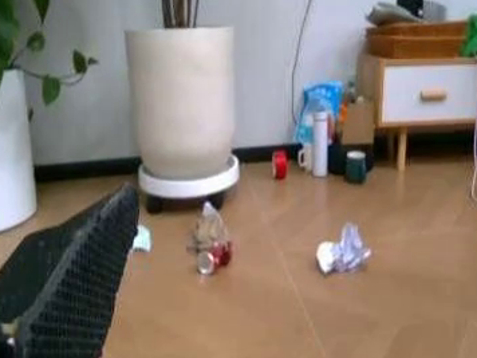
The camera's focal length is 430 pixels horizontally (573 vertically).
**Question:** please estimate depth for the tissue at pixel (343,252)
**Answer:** From where the picture was taken, the tissue at pixel (343,252) is about 1278 millimetres away.

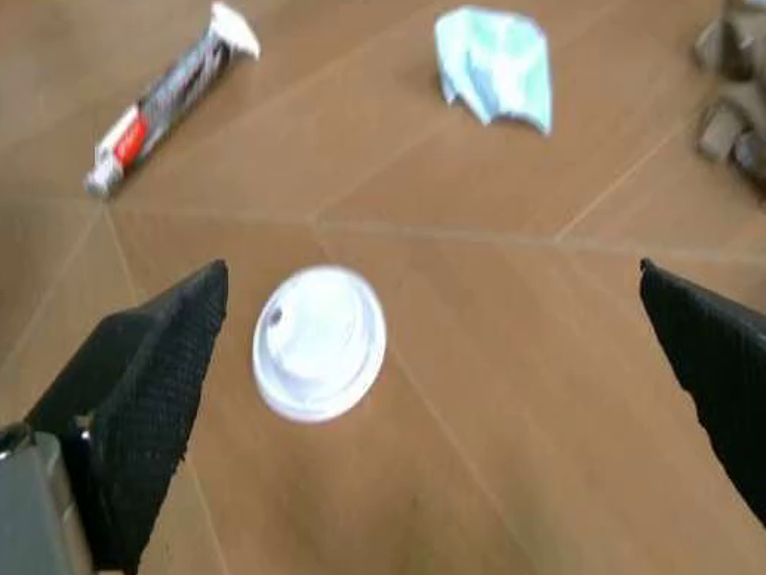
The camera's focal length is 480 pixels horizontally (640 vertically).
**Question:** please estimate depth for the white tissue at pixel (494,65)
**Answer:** From where the picture was taken, the white tissue at pixel (494,65) is about 442 millimetres away.

